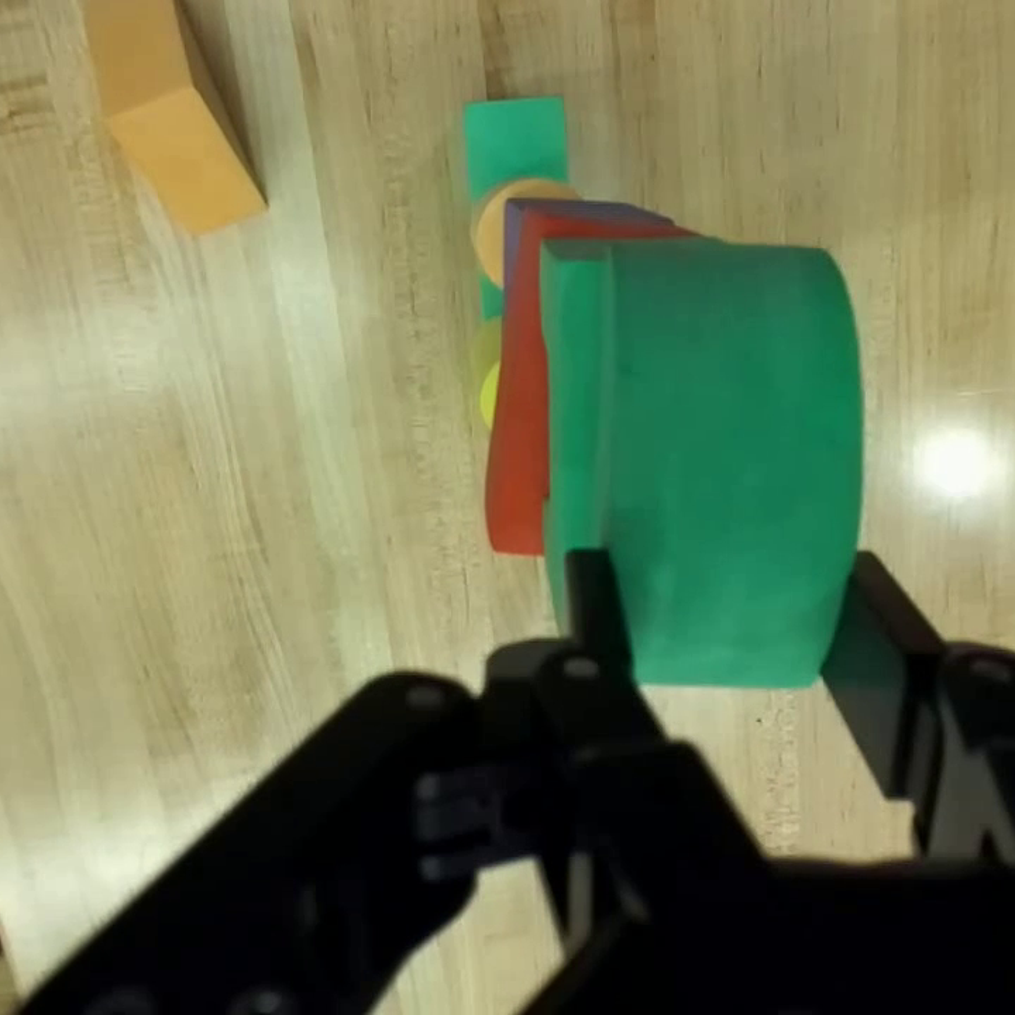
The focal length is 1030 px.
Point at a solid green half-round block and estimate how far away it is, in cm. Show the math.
Pixel: (694, 326)
Opposite edges: (699, 238), (708, 683)
Size in the image = √((708 − 699)² + (683 − 238)²) = 445 px
Real size ≈ 7.7 cm
Depth = focal length × real size ÷ size in the image = 1030 × 7.7 ÷ 445 = 17.8 cm
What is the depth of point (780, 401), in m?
0.159
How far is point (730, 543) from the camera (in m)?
0.159
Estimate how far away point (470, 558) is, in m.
0.535
